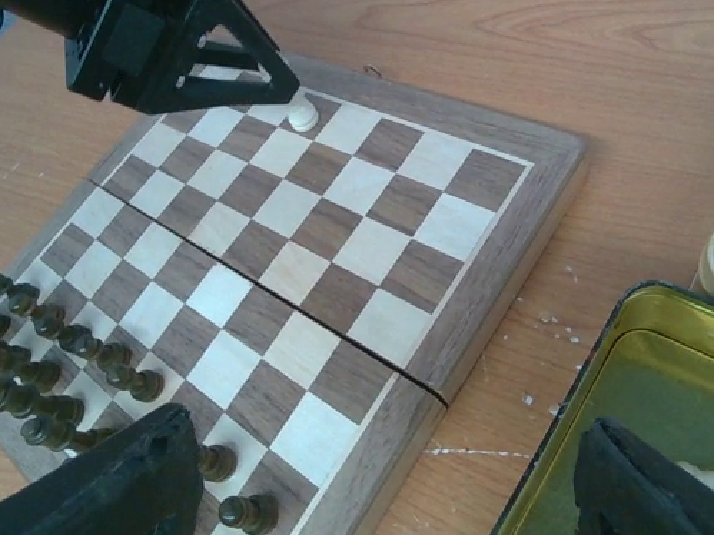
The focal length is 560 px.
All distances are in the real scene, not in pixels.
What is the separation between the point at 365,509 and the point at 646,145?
0.738 feet

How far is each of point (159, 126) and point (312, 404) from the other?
234 millimetres

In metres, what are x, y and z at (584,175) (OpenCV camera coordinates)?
(0.116, -0.047, 0.279)

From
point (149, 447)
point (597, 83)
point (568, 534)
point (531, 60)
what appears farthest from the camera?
point (531, 60)

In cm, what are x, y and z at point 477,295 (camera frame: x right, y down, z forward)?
(5.4, 1.2, 25.0)

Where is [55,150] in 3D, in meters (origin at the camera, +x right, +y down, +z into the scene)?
(-0.244, -0.095, 0.459)

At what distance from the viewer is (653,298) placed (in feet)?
0.677

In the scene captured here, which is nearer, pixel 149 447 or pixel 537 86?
pixel 149 447

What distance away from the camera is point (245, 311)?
11.39 inches

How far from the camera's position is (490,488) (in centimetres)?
23.7

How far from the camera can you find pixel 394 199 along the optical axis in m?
0.290

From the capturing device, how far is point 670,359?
9.05 inches

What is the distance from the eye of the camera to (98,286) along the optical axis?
33.4cm

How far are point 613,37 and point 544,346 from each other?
197 mm

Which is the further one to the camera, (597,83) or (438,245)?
(597,83)

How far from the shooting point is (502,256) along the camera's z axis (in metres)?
0.254

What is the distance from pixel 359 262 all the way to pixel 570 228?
10.7cm

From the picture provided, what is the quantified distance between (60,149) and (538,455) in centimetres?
43.4

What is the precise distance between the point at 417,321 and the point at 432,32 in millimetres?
222

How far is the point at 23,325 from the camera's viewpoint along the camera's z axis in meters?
0.339

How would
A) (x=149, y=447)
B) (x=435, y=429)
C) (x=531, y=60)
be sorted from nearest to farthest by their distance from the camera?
(x=149, y=447), (x=435, y=429), (x=531, y=60)

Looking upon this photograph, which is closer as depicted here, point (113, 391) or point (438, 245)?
point (438, 245)

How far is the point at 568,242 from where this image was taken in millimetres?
273
